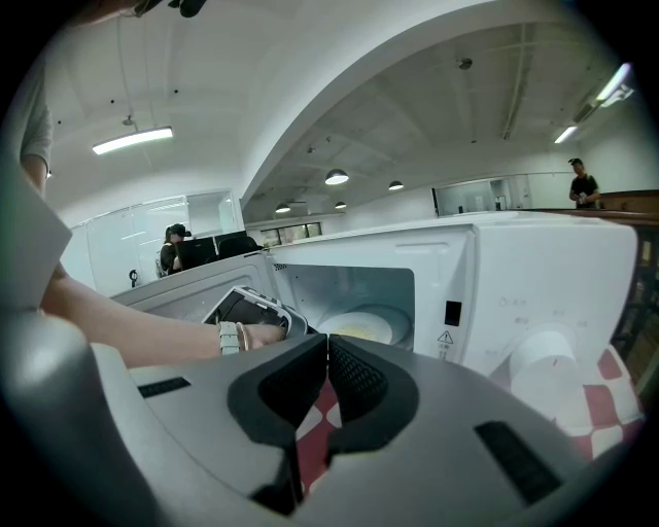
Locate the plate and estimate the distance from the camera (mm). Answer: 354,326, 315 millimetres
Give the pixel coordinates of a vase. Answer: Vase not found.
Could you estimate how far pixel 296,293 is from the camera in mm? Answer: 372
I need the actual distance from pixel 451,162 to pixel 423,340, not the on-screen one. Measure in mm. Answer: 6212
